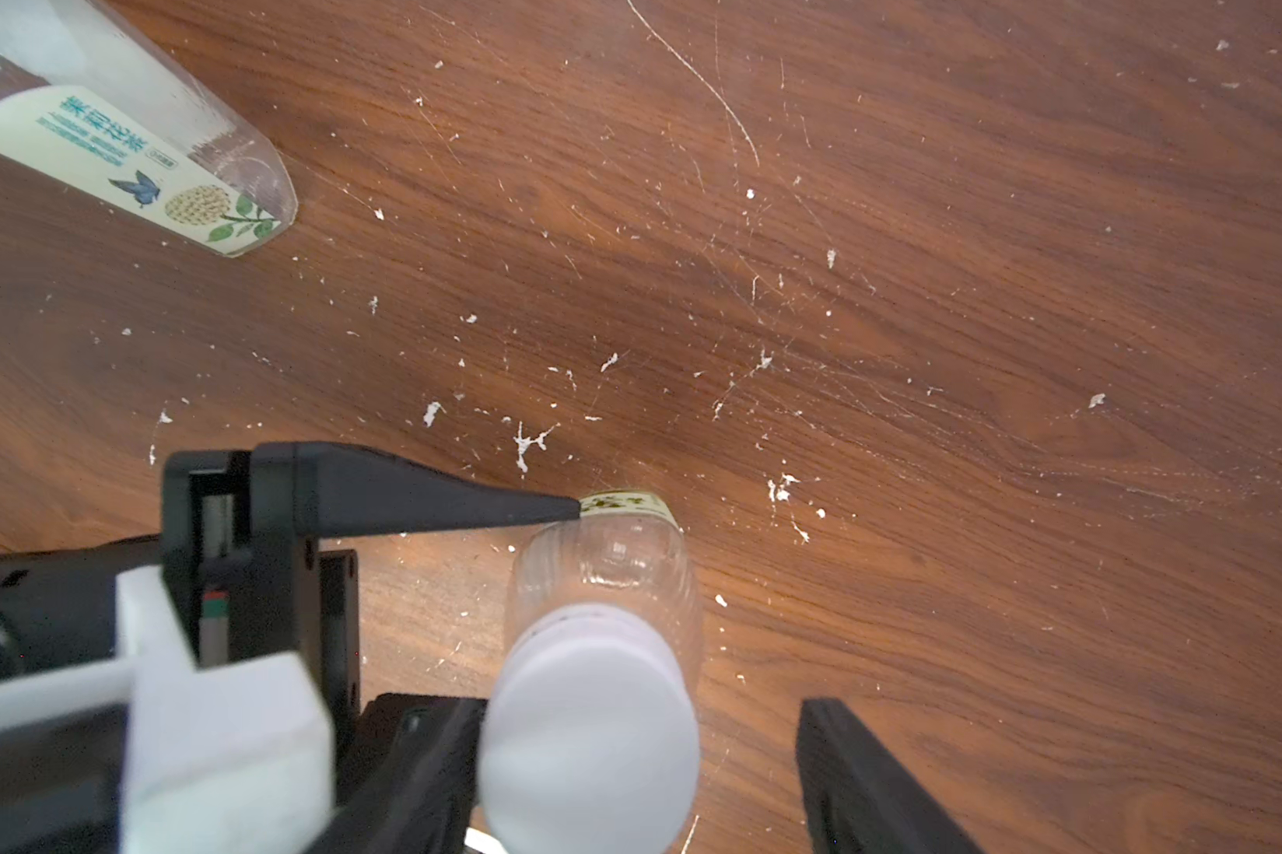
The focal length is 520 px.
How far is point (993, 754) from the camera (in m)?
0.29
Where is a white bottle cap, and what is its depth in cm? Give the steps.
Pixel: (587, 755)
Edge pixels: (479, 745), (698, 745)
Span in the image = 698 - 479 = 219 px
Actual span ≈ 3.6 cm
Distance = focal length · actual span / span in the image = 520 · 3.6 / 219 = 8.5 cm
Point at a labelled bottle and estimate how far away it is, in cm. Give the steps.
Pixel: (1, 49)
Edge pixels: (15, 160), (124, 21)
Span in the image = √((124 - 15)² + (160 - 21)²) = 177 px
Actual span ≈ 6.6 cm
Distance = focal length · actual span / span in the image = 520 · 6.6 / 177 = 19.4 cm
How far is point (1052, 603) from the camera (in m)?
0.30
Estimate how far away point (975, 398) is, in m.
0.30
